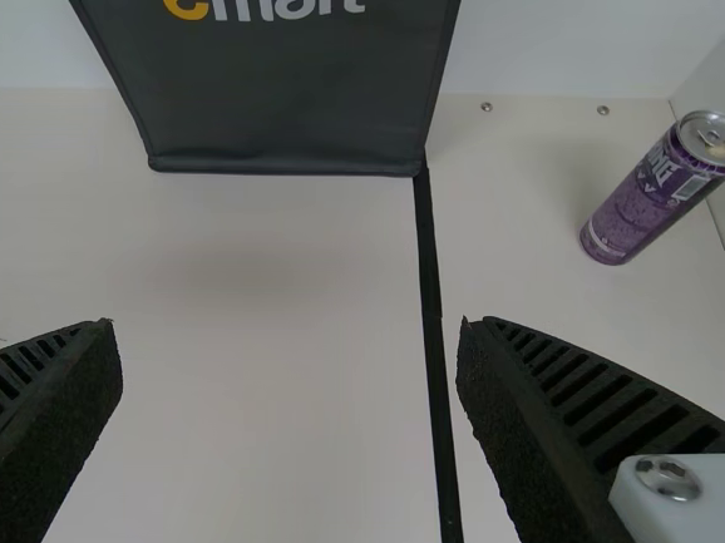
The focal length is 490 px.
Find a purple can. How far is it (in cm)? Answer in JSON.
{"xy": [647, 201], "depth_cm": 41.0}
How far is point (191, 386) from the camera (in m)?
0.441
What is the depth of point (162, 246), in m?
0.502
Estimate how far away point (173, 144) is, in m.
0.517
